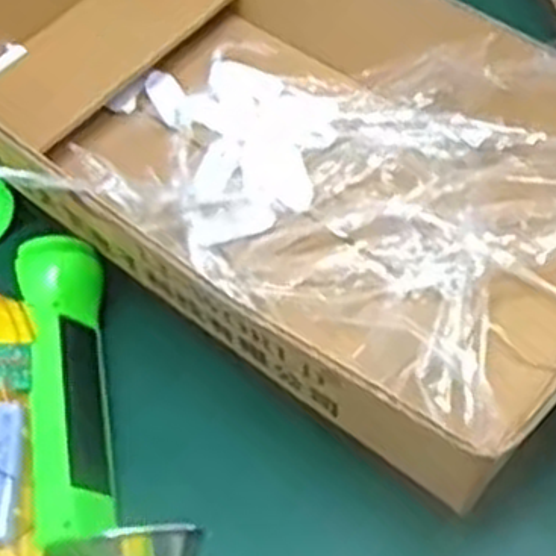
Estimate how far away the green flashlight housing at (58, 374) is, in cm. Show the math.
Edges: (56, 236), (80, 539)
Physical span ≈ 15.0 cm
Span in the image = √((80 − 56)² + (539 − 236)²) = 304 px
Focal length ≈ 1060 px
Distance from the camera = focal length × physical span / span in the image = 1060 × 15.0 / 304 = 52.3 cm
